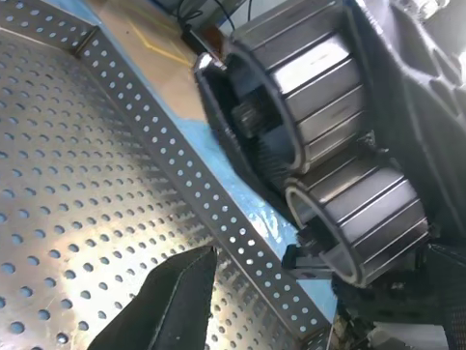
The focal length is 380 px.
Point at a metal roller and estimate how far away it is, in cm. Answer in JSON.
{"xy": [359, 212], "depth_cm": 8.9}
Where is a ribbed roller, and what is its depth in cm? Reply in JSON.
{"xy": [292, 70], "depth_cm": 7.4}
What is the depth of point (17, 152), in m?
0.23
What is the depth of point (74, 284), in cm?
21.0
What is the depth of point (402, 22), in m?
0.08
